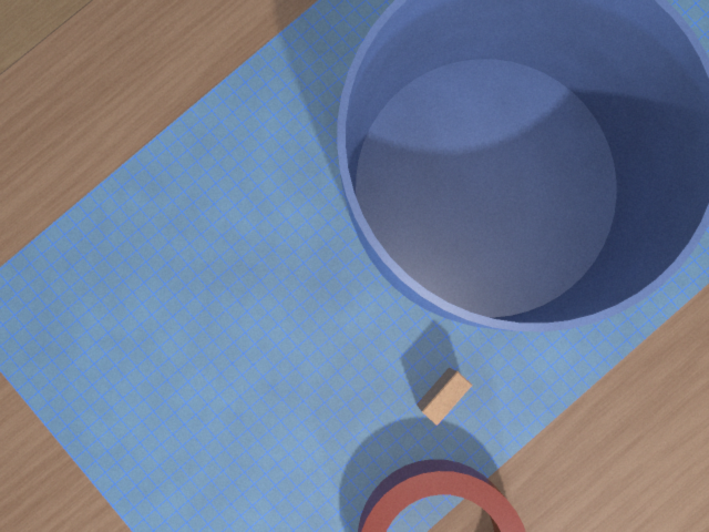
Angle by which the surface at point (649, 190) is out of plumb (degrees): 2 deg
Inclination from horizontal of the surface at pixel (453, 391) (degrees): 0 deg
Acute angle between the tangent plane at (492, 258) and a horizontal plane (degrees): 0 deg
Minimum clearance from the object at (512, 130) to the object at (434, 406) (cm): 3 cm
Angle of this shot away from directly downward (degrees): 4 deg
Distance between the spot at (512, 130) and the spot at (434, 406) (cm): 19 cm
